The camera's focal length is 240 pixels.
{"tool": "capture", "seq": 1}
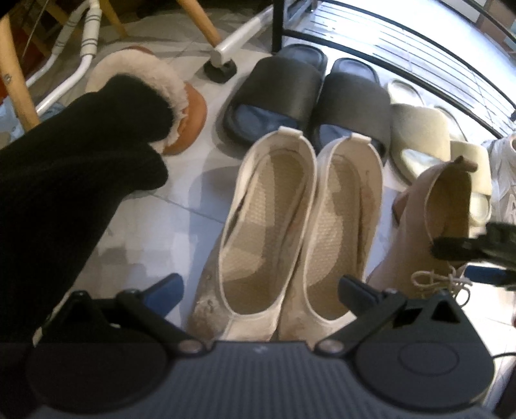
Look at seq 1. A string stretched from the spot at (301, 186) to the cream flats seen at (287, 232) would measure 43 mm.
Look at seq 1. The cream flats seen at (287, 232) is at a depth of 210 mm.
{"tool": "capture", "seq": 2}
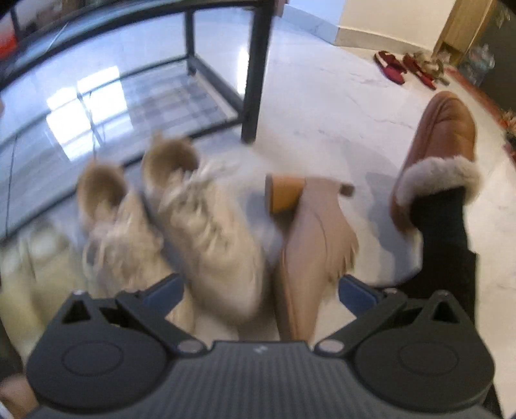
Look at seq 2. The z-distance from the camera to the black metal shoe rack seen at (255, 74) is 275 mm.
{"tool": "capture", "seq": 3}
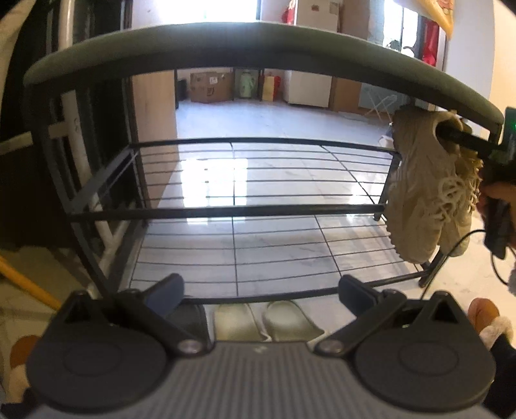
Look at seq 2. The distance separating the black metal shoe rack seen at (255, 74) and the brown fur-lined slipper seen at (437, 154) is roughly 288 mm.
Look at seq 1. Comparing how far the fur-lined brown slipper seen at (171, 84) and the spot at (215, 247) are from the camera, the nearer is the spot at (215, 247).
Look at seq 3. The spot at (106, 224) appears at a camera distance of 461 mm.
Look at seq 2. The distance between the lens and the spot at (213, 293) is 221 mm.
